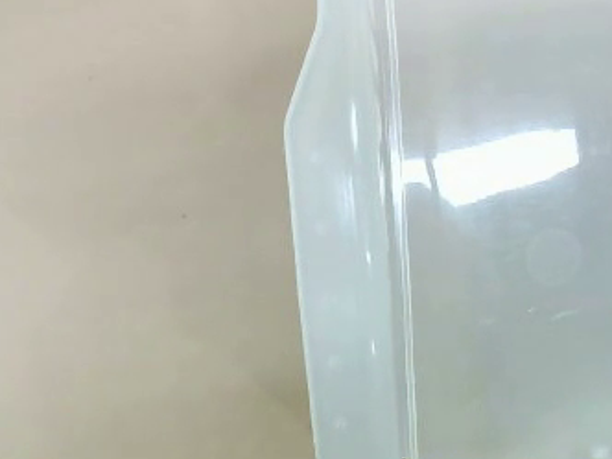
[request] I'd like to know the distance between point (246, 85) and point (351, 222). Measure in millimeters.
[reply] 110 mm
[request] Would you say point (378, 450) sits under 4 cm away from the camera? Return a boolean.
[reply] false
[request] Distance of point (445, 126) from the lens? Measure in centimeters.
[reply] 17.0 cm
